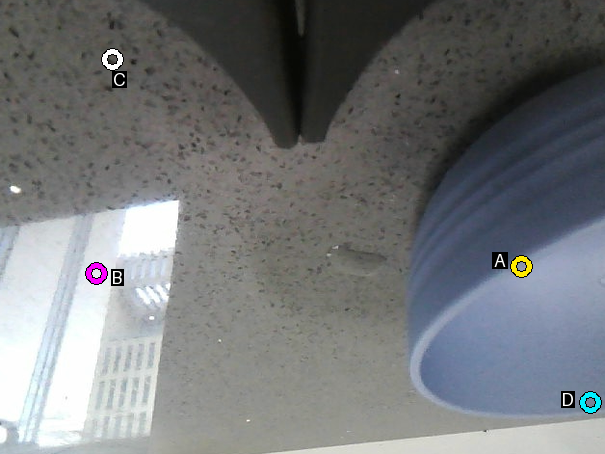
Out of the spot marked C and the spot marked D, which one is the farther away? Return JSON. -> {"value": "spot marked D"}
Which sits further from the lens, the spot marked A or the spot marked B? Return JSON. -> {"value": "spot marked B"}
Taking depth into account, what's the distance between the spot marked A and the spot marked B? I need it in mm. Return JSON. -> {"value_mm": 190}
